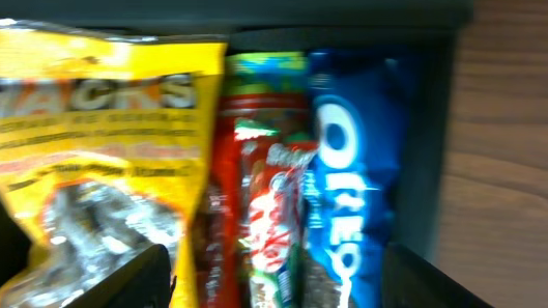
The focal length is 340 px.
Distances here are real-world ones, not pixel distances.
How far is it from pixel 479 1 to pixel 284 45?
0.370 ft

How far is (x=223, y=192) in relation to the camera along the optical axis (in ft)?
0.539

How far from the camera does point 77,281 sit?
0.139 meters

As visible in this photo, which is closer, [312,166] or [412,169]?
[412,169]

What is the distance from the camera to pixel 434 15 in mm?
109

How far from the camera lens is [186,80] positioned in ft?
0.492

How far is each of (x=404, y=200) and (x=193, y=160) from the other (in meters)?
0.093

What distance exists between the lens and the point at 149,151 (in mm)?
137

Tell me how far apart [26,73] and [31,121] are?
2.0 centimetres

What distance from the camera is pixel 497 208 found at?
0.194 meters

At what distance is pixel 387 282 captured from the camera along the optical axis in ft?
0.302

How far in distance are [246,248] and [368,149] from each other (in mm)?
77

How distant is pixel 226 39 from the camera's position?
13.7 cm

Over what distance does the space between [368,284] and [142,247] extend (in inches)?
4.23

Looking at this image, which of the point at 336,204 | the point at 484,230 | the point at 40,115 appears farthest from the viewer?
the point at 484,230

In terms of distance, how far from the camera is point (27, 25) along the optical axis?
0.128 metres

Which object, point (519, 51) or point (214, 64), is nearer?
point (214, 64)

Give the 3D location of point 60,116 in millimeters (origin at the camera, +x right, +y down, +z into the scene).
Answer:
(-86, -15, 133)

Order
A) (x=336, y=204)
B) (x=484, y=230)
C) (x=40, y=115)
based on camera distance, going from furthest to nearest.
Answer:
1. (x=484, y=230)
2. (x=336, y=204)
3. (x=40, y=115)

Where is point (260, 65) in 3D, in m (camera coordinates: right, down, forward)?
(-0.007, -0.046, 0.175)

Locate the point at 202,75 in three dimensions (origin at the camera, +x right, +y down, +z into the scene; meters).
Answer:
(-0.033, -0.036, 0.154)

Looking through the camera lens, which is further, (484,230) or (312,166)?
(484,230)

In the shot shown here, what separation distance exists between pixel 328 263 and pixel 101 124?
12.2 centimetres
